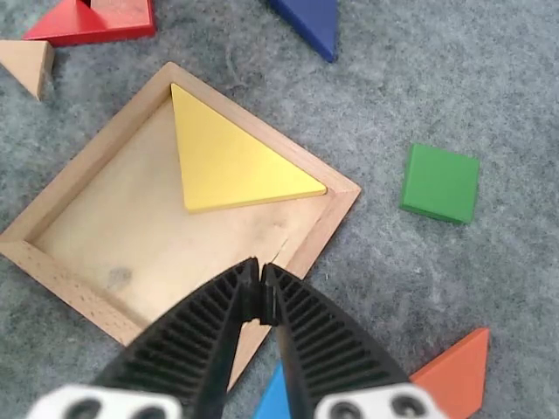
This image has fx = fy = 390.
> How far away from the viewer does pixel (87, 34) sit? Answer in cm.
21.1
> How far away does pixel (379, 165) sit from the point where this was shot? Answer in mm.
212
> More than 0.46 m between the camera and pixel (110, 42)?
No.
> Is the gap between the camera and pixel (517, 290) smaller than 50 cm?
Yes.
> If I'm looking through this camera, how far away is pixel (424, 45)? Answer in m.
0.237
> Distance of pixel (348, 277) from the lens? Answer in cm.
19.3
